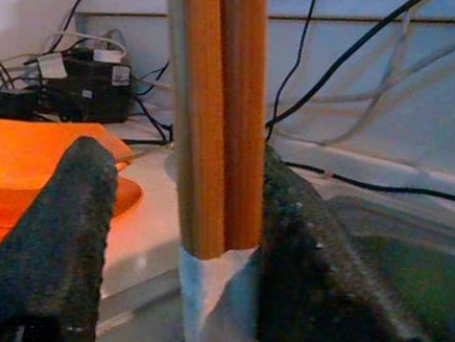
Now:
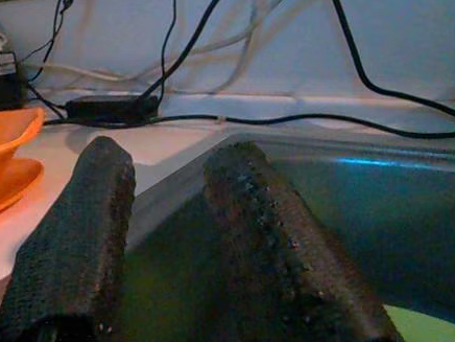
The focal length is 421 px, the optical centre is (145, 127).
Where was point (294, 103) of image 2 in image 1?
[416, 174]
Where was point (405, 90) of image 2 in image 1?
out of view
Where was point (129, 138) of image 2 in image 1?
hidden
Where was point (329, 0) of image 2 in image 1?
out of view
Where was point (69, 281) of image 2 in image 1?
on the gripper
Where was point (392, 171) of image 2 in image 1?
out of view
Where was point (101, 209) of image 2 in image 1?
on the gripper
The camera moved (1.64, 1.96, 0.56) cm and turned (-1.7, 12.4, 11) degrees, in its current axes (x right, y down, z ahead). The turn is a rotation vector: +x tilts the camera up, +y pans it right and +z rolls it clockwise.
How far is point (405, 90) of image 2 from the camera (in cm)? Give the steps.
In image 1: out of view, so can't triangulate
Depth ≈ 43.9 cm
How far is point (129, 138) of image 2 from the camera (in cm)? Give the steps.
In image 1: hidden, so can't triangulate
Depth ≈ 51.8 cm
